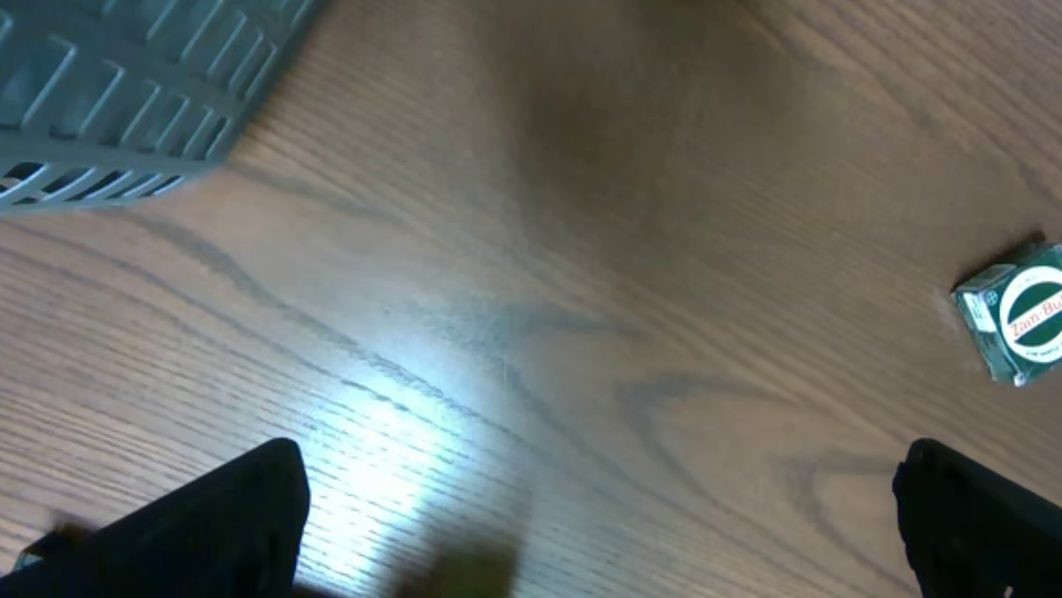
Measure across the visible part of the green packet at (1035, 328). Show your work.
Actual size ~ 6.6 cm
Edges: (1003, 263), (1053, 364)
Apparent size = sqrt((1053 - 1003)**2 + (364 - 263)**2) = 113 px
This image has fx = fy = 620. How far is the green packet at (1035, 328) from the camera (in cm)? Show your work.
Depth = focal length * actual size / apparent size = 620 * 6.6 / 113 = 36.2 cm
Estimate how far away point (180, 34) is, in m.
0.197
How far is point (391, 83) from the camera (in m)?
0.319
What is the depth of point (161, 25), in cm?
18.5
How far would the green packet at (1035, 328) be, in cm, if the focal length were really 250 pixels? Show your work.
Depth = focal length * actual size / apparent size = 250 * 6.6 / 113 = 14.6 cm
